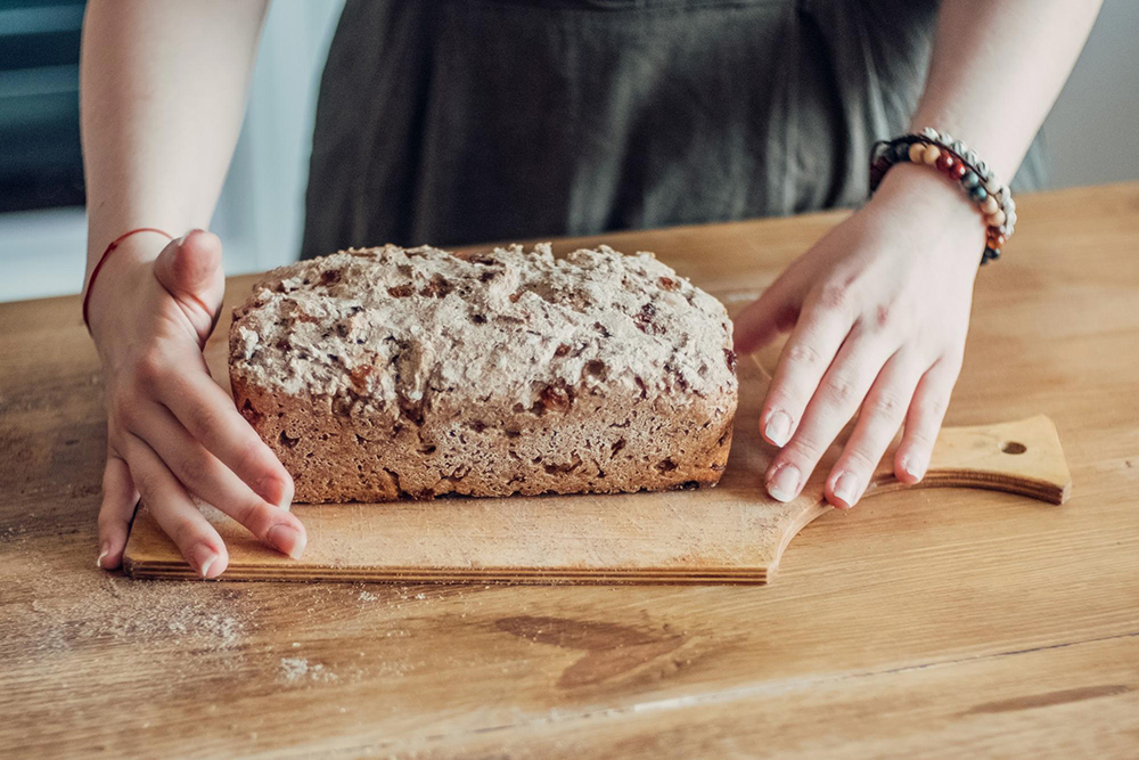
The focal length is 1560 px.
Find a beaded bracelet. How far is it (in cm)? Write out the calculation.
Position in the image: (957, 172)
Edges: (881, 140), (1015, 221)
Size in pixels = √((1015 − 881)² + (221 − 140)²) = 157 px
Real size ≈ 7.4 cm
Distance = focal length × real size / size in pixels = 1560 × 7.4 / 157 = 73.5 cm
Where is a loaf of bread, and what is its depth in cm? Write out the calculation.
Position in the image: (485, 375)
Edges: (229, 365), (735, 382)
Size in pixels = √((735 − 229)² + (382 − 365)²) = 506 px
Real size ≈ 21.6 cm
Distance = focal length × real size / size in pixels = 1560 × 21.6 / 506 = 66.6 cm
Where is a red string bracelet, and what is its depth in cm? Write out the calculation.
Position in the image: (105, 260)
Edges: (83, 323), (144, 227)
Size in pixels = √((144 − 83)² + (323 − 227)²) = 114 px
Real size ≈ 5.2 cm
Distance = focal length × real size / size in pixels = 1560 × 5.2 / 114 = 71.2 cm
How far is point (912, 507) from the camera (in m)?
0.680
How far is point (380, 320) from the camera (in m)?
0.667
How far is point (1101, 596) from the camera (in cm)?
62.6
